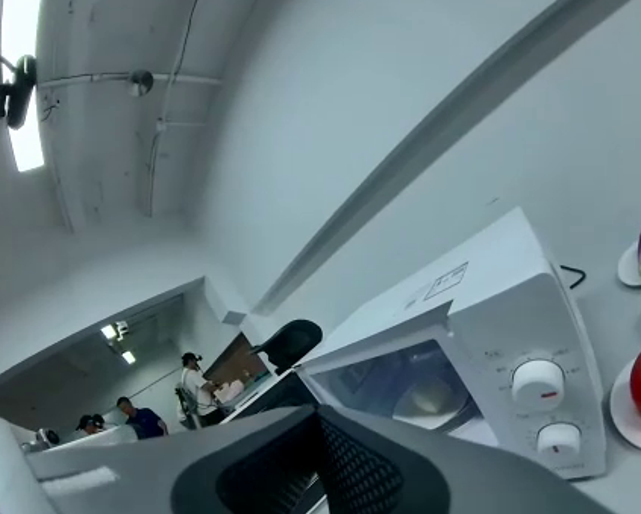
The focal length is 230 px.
(1) I want to know how far pixel (168, 146) is from the microwave at (479, 291).
[A] 1.53 metres
[B] 4.63 metres
[C] 0.88 metres
[D] 2.66 metres
Solution: D
(2) From the camera's point of view, is pixel (326, 272) or the plate at (426, 401) farther away?
[A] the plate at (426, 401)
[B] pixel (326, 272)
Solution: B
(3) Estimate the distance from the camera to the microwave at (479, 291).
[A] 0.27 metres
[B] 0.15 metres
Solution: B
(4) Find the distance between pixel (306, 202) and the camera.
[A] 0.63 metres
[B] 0.99 metres
[C] 1.54 metres
[D] 0.41 metres
Solution: C
(5) How much distance separates the camera from pixel (328, 170)?
[A] 2.18 metres
[B] 1.37 metres
Solution: B
(6) Taking depth into account, what's the distance between pixel (181, 263) and the plate at (426, 401)?
[A] 2.79 metres
[B] 1.86 metres
Solution: A
(7) Check which of pixel (168, 146) and pixel (181, 263) is farther from the camera.
[A] pixel (168, 146)
[B] pixel (181, 263)
Solution: B
(8) Which is nearer to us in this shot, pixel (144, 228) or pixel (328, 106)?
[A] pixel (144, 228)
[B] pixel (328, 106)
Solution: B
